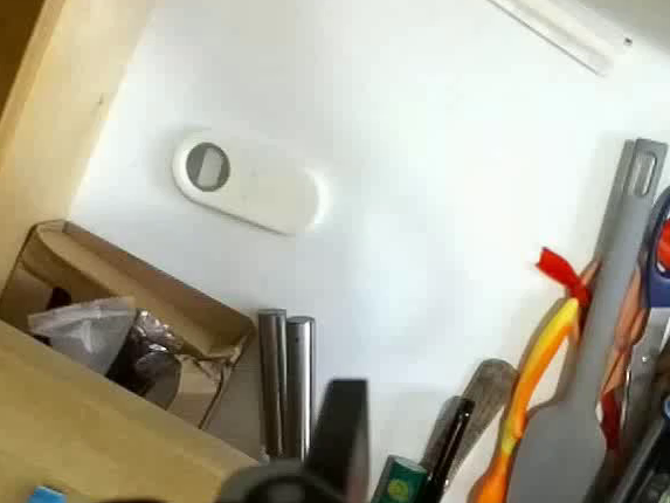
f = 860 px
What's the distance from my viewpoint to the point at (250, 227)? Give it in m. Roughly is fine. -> 0.58
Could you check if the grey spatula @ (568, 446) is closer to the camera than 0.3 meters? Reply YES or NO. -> NO
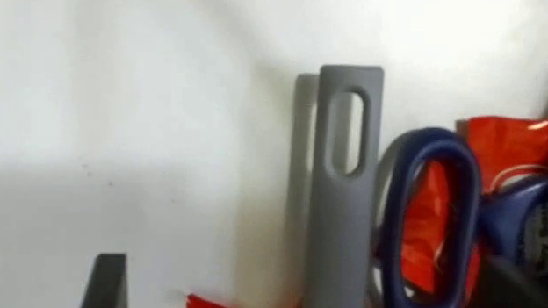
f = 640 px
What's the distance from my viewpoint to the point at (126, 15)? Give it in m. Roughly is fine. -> 0.21
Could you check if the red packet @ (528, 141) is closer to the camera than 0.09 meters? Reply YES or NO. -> NO
